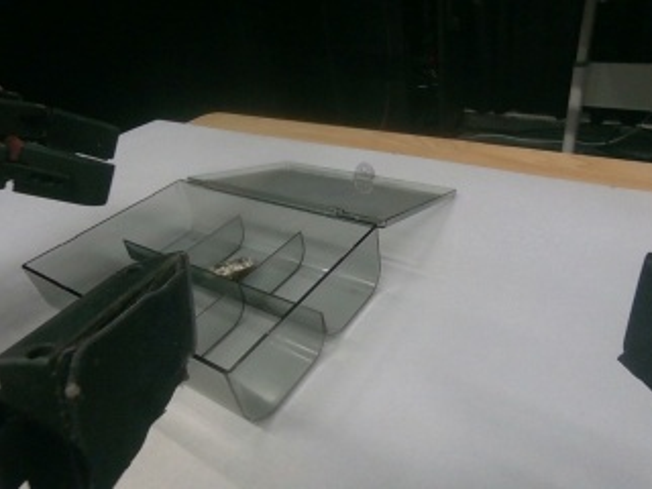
[request] What's the distance between the box at column 337, row 282 and the spot at pixel column 257, row 345?
[reply] 6 centimetres
[request] By how much does the camera's distance to the spot at pixel column 17, row 70 exceed its distance to the spot at pixel column 237, row 208?
[reply] 50 centimetres
[request] Estimate the camera's range to the box at column 337, row 282.
[reply] 23 centimetres
[request] Report the depth value at the spot at pixel column 300, row 245.
[reply] 30 centimetres
[request] How far does the spot at pixel column 422, row 33 lie from the point of view of this shot?
[reply] 173 centimetres
[request] Which is closer to the camera if you compare the spot at pixel column 581, row 216 and the spot at pixel column 257, row 345?
[reply] The spot at pixel column 257, row 345
